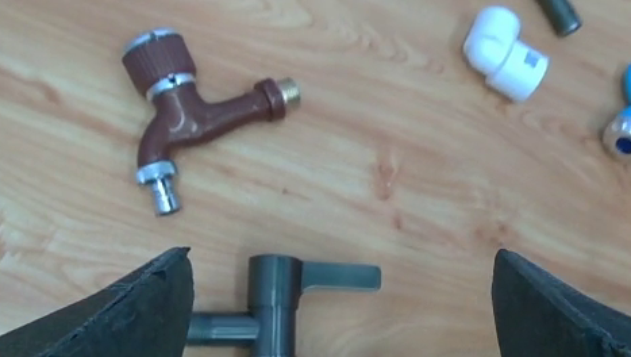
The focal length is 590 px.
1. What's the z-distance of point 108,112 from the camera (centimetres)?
~35.7cm
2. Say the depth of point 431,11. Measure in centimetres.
~44.2cm
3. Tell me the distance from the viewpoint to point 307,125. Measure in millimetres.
~387mm
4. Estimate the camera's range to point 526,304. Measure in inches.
~4.7in
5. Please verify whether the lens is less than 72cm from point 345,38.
yes
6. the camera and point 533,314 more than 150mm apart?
no
